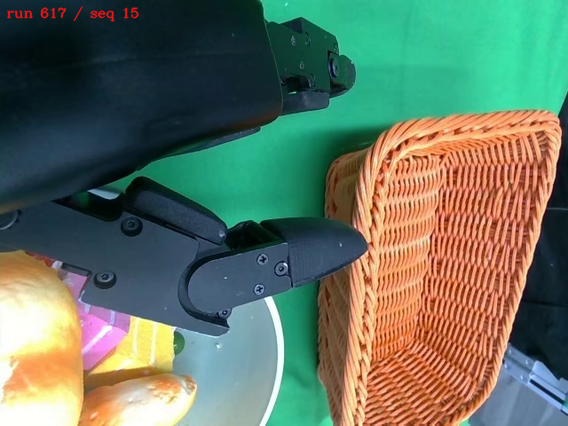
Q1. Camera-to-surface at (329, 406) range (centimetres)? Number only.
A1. 29.2

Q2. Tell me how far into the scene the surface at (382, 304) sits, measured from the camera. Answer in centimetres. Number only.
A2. 32.9

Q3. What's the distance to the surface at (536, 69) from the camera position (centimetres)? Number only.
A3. 35.1

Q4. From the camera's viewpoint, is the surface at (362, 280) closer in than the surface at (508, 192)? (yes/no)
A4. Yes.

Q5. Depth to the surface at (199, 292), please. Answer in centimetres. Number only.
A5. 10.2

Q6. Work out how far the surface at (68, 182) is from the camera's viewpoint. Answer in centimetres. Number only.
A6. 6.5

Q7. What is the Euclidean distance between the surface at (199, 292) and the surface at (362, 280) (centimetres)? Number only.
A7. 11.8

